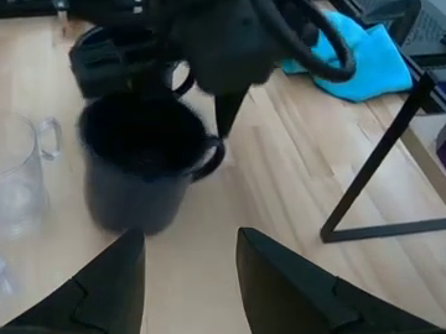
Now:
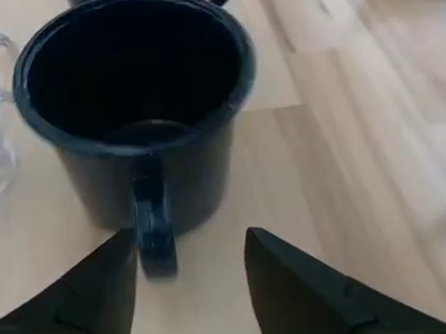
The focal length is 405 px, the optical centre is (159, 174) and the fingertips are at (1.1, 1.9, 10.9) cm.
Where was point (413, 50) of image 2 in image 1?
[304, 130]
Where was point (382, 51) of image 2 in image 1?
[285, 129]
